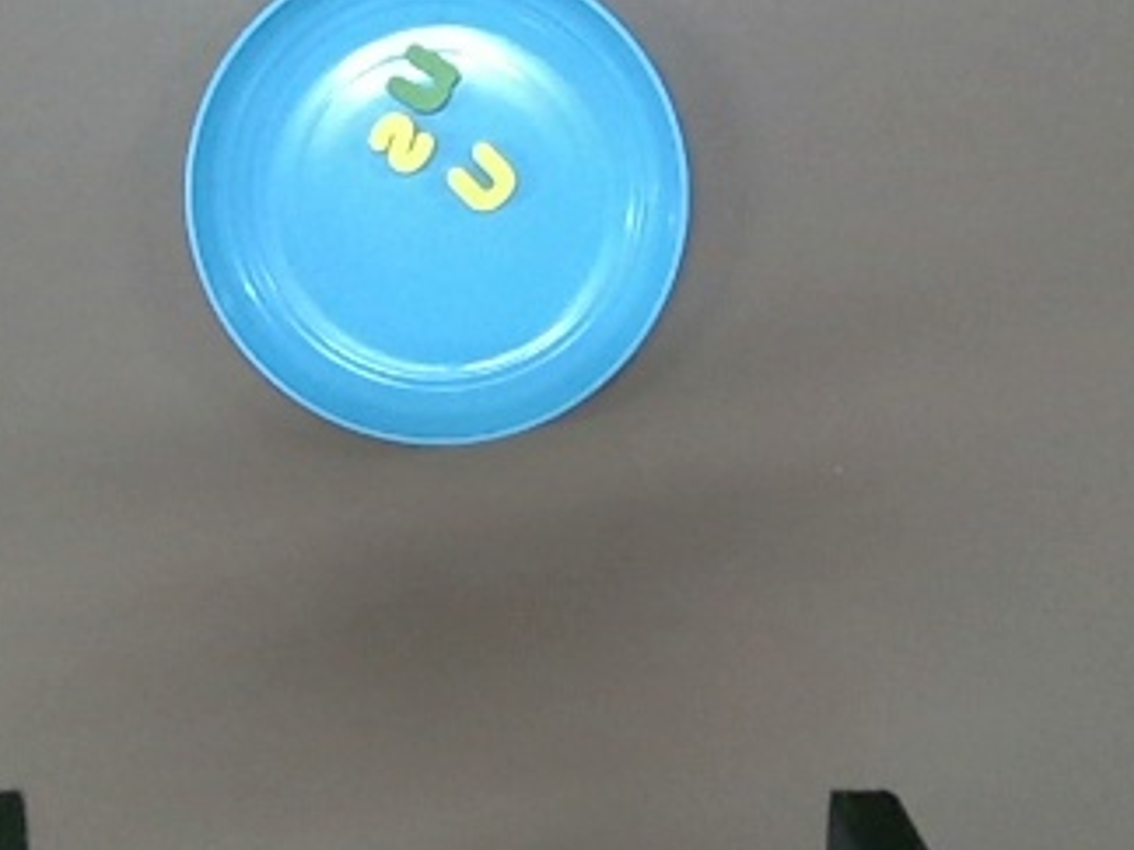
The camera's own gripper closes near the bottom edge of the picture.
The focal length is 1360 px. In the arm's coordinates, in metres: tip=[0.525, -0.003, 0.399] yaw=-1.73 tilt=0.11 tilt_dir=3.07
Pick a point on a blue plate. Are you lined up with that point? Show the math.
Blue plate: pixel (439, 330)
Spot straight below the gripper: (483, 268)
Offset right in the image ≈ -0.018 m
Offset up in the image ≈ -0.024 m
Image right, in the arm's axes = (cos(yaw), sin(yaw)) = (cos(-1.73), sin(-1.73)) = (-0.159, -0.987)
Image up, in the arm's axes = (-sin(yaw), cos(yaw)) = (0.987, -0.159)
Move = offset right × image right + offset up × image up = -0.018 × (-0.159, -0.987) + (-0.024) × (0.987, -0.159) = (-0.021, 0.022) m
Target = tip + move = (0.525, -0.003) + (-0.021, 0.022) = (0.504, 0.019) m
Length of the move = √((-0.021)² + 0.022²) = 0.030 m
Lined up (within 0.02 m)? 0.030 ≥ 0.02, so no
